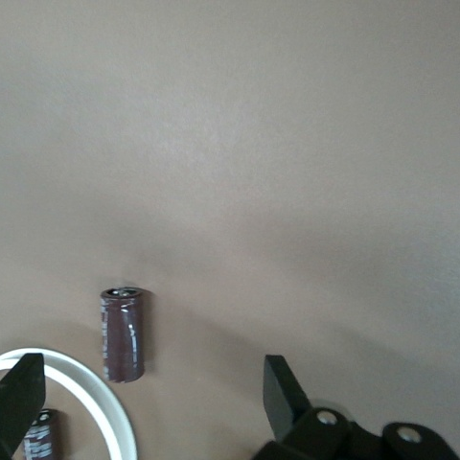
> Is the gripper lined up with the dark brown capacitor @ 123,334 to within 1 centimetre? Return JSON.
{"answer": false}
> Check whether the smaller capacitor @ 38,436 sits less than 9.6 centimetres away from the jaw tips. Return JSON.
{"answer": false}
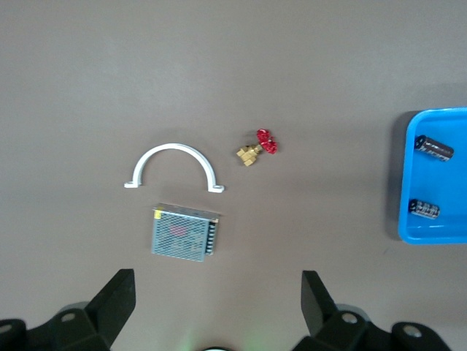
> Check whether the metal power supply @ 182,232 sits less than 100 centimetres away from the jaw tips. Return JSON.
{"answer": true}
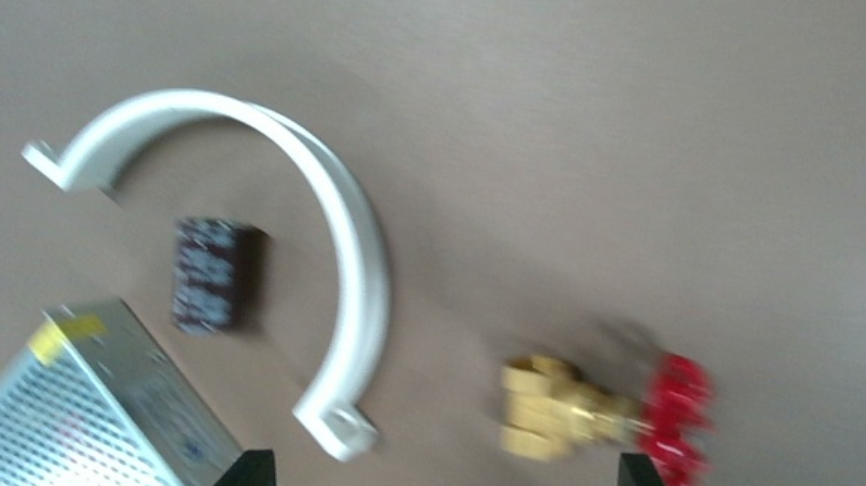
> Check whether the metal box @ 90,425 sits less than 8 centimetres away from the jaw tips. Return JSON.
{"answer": false}
